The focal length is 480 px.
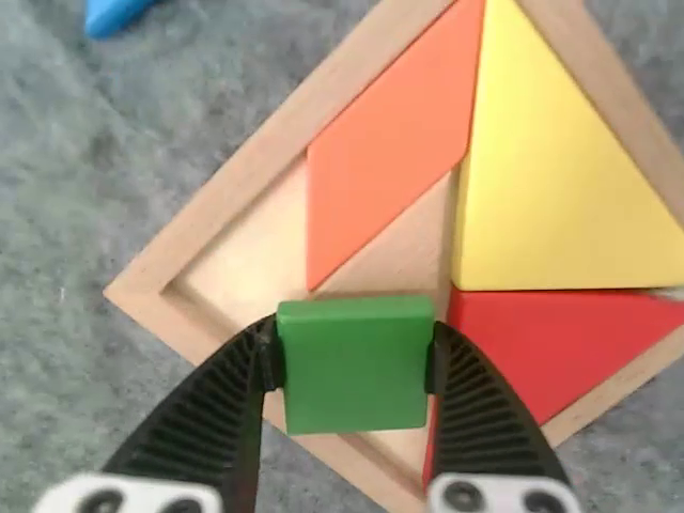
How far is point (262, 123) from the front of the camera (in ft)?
0.373

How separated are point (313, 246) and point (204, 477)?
0.181 feet

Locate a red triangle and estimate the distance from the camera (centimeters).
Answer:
(556, 342), 12.8 centimeters

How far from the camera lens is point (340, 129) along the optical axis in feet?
0.351

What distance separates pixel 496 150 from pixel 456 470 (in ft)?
0.222

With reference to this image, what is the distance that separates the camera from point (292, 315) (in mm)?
110

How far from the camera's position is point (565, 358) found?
0.130 metres

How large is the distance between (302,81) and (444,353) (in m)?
0.069

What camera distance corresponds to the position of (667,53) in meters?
0.113

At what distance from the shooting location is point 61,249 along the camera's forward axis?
4.78 inches

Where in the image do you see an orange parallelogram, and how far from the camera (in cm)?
(390,140), 10.8 cm

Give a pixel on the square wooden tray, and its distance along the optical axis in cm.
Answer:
(219, 229), 11.5 cm

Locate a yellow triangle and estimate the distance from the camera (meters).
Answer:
(545, 182), 0.113 meters

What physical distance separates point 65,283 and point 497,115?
0.369 ft

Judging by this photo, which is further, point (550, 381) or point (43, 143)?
point (550, 381)

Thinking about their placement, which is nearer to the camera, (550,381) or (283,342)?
(283,342)

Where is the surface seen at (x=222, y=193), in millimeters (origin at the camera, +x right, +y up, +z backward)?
(-26, 13, -112)

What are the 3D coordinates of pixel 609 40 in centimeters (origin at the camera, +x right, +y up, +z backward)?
(6.2, 4.8, -11.1)

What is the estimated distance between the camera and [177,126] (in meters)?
0.113

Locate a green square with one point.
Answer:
[355, 364]

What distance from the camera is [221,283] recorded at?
0.413 feet
